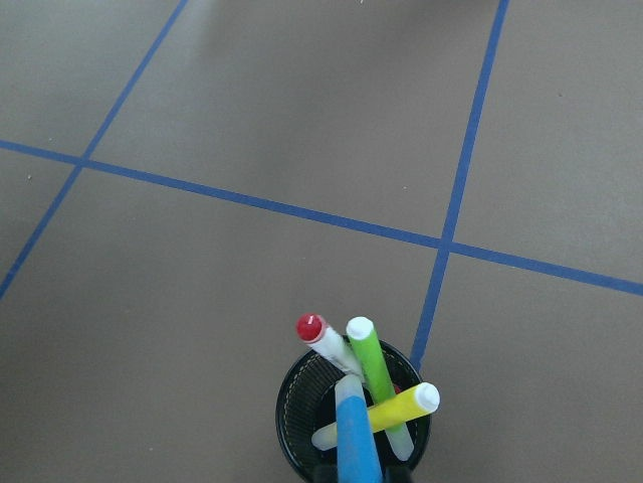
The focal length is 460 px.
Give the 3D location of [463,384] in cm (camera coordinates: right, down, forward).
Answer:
(10.9, 11.1, 35.5)

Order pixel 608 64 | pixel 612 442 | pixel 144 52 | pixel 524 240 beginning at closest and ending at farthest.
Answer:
pixel 612 442 < pixel 524 240 < pixel 608 64 < pixel 144 52

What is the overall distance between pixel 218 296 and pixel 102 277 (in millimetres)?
122

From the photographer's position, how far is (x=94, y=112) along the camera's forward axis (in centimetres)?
54.8

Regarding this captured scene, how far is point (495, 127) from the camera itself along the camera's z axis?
0.451 m

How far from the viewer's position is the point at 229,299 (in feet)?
1.365

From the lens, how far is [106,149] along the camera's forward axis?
0.519 meters

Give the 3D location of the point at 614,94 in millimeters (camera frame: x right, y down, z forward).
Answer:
(283, -141, 446)

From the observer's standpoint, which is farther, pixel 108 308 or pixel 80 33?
pixel 80 33

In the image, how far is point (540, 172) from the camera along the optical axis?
42.3 centimetres

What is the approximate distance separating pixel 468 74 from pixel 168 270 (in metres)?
0.363

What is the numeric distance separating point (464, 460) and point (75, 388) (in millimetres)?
325

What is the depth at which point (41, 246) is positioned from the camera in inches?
18.68

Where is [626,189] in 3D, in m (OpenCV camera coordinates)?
(0.265, -0.044, 0.402)

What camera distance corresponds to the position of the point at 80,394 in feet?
1.308

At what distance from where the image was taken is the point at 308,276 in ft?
1.358

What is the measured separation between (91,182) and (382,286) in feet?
1.094

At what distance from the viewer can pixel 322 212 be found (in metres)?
0.440

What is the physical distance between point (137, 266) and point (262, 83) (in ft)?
0.803

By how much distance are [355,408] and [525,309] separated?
21.1cm

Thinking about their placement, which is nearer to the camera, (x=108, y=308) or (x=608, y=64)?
(x=108, y=308)

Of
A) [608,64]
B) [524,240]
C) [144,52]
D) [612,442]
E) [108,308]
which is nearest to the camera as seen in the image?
[612,442]

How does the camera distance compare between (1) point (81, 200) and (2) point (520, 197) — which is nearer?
(2) point (520, 197)
